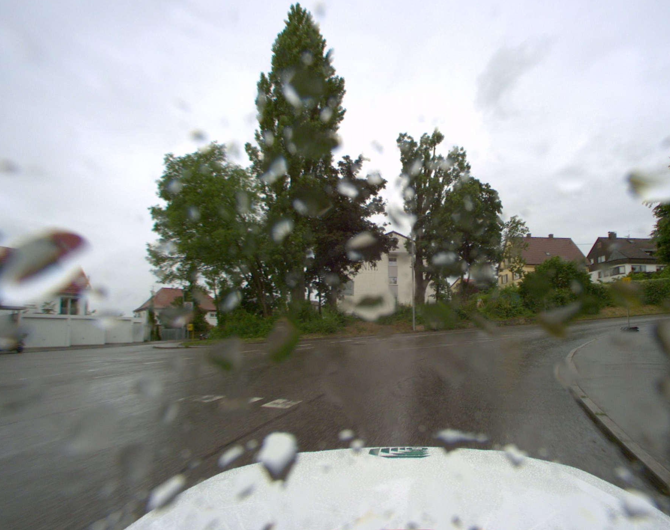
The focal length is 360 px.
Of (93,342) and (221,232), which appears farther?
(93,342)

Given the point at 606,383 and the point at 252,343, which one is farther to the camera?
the point at 252,343

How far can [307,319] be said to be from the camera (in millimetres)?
23708

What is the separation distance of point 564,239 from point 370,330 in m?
48.9

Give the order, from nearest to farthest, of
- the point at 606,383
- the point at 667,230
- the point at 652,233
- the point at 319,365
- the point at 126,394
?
1. the point at 606,383
2. the point at 126,394
3. the point at 319,365
4. the point at 667,230
5. the point at 652,233

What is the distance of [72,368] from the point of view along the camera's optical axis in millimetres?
11847

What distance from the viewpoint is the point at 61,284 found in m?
44.7

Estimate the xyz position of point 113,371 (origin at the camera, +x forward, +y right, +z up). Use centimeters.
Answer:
(1050, -579, -285)

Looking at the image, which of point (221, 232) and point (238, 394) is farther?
point (221, 232)

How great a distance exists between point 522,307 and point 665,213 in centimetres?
1594

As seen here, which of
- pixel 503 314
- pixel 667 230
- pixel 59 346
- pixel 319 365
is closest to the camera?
pixel 319 365

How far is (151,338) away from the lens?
4947 centimetres

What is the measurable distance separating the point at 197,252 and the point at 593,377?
23392 millimetres

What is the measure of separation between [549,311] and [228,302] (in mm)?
29851

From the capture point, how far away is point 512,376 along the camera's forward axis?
7424 millimetres

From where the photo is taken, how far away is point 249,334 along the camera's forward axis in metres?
24.3

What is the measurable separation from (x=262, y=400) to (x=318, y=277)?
83.8 feet

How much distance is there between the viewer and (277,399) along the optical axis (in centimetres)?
621

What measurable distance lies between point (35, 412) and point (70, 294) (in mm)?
44806

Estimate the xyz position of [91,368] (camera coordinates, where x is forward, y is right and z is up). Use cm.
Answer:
(1158, -694, -304)

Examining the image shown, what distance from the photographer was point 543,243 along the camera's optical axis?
55033 millimetres

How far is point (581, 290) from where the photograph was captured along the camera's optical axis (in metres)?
32.8

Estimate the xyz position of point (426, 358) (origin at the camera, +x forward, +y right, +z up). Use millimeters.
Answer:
(10603, 2827, -2820)
